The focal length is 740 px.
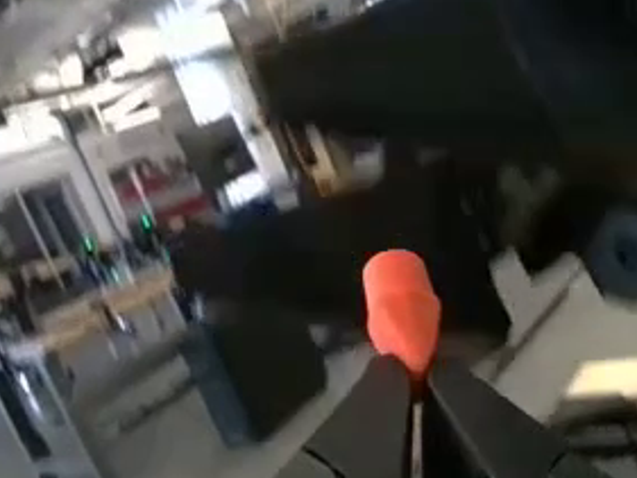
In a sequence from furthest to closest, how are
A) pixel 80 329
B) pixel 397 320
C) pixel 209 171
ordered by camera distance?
pixel 209 171 > pixel 80 329 > pixel 397 320

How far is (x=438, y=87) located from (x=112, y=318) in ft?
11.602

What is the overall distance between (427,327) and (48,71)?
5.592 metres

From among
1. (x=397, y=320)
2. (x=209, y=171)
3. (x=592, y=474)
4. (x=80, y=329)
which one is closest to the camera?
(x=592, y=474)

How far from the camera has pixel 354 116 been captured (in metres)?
0.117

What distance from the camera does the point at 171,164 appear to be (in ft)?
17.427

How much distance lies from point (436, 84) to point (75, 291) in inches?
164.00

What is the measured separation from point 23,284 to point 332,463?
3947 millimetres

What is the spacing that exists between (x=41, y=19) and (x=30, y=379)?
2725 mm

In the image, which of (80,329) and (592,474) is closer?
(592,474)

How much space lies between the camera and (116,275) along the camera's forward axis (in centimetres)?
434.5

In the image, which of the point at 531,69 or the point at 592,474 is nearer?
the point at 592,474

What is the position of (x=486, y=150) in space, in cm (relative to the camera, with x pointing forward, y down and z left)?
(11.3, -1.4, -2.6)

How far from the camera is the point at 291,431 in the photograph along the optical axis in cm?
337.6

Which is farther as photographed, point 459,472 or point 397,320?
point 397,320

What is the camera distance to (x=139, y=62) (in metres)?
5.386

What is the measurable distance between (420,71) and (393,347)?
0.144 ft

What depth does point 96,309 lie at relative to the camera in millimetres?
3445

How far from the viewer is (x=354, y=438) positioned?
7.5 centimetres

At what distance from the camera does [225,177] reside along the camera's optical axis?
14.233 ft

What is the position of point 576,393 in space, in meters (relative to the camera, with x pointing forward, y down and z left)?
(0.695, 0.150, -0.251)

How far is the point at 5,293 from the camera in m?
3.594

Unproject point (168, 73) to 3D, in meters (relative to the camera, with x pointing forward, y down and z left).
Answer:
(5.439, -1.198, 1.079)
